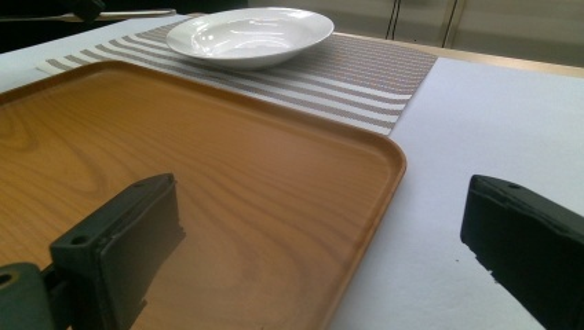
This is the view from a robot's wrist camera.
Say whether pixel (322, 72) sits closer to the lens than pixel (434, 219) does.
No.
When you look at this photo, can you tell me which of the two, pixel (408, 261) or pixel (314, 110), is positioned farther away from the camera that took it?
Pixel (314, 110).
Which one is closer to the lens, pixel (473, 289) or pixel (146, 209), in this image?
Pixel (146, 209).
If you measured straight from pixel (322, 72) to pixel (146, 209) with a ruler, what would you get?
12.3 inches.
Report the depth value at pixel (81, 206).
7.6 inches.
